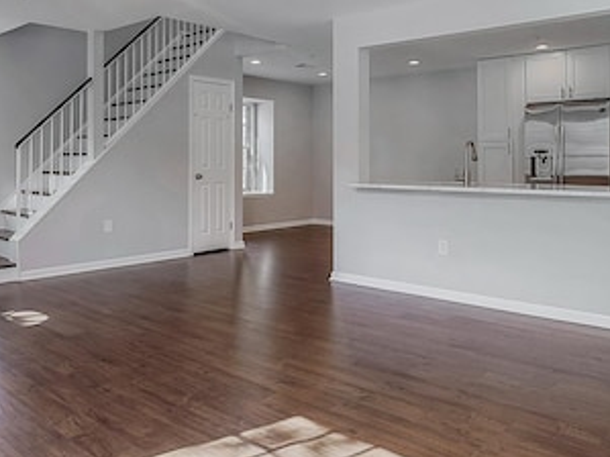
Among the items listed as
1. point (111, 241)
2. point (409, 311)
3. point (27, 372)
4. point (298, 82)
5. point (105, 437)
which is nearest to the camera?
point (105, 437)

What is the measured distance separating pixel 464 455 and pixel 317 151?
8782 mm

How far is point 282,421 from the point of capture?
9.42 ft

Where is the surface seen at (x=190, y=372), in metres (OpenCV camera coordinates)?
(-0.66, 0.80, 3.46)

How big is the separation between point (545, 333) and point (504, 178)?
3539mm

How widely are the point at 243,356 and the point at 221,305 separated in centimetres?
130

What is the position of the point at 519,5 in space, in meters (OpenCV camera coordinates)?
(1.63, -1.73, 4.63)

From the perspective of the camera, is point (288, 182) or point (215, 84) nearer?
point (215, 84)

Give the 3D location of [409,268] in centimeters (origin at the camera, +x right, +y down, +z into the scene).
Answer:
(89, 33, 551)

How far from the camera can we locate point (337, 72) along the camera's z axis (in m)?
5.74

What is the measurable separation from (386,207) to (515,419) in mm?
2800

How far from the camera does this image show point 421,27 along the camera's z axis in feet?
17.0

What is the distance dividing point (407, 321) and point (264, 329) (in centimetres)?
107

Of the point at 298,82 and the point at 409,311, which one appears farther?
the point at 298,82

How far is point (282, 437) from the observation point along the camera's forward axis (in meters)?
2.71

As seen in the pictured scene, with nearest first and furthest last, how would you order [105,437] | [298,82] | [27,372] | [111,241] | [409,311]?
[105,437]
[27,372]
[409,311]
[111,241]
[298,82]

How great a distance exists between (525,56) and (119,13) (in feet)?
15.4

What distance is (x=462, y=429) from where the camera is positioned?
2.87 meters

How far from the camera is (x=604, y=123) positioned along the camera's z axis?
260 inches

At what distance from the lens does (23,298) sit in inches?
198

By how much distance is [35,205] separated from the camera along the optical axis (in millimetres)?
6276

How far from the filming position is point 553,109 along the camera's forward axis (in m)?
6.93

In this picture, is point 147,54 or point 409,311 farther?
point 147,54
